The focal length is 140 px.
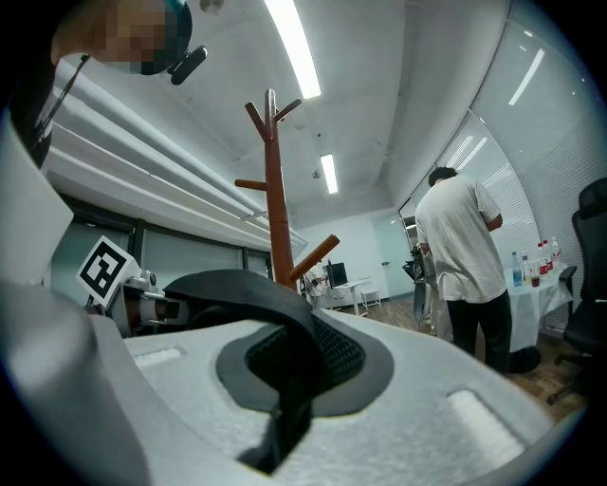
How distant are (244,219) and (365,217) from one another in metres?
3.470

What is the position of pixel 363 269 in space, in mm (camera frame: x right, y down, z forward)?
(1622, 821, 3805)

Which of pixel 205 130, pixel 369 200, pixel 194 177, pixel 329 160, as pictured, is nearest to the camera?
pixel 194 177

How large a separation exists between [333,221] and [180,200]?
3.855 meters

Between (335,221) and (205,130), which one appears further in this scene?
(335,221)

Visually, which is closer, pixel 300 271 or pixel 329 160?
pixel 300 271

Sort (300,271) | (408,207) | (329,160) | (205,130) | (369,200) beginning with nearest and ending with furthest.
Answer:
(300,271) < (205,130) < (329,160) < (408,207) < (369,200)

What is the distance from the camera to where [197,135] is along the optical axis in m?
1.441

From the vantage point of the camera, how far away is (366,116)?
6.669 ft

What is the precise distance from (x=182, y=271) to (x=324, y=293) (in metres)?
2.702

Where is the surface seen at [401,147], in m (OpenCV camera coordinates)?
(2.168, -2.087, 2.553)

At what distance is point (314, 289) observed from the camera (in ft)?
9.760

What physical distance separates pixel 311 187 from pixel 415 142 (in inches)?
107.62

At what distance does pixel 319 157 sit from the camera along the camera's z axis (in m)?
2.895

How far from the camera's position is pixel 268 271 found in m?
3.359

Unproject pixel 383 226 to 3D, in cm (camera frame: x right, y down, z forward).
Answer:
(229.0, -39.4, 390.3)

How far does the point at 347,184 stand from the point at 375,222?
1408 millimetres

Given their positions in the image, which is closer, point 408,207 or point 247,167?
point 247,167

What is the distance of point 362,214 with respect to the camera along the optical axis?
13.635ft

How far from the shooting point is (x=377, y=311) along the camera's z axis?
2971 millimetres

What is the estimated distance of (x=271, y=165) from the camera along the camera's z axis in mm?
262

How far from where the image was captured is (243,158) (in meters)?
2.315

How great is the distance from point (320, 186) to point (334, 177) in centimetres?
121.8
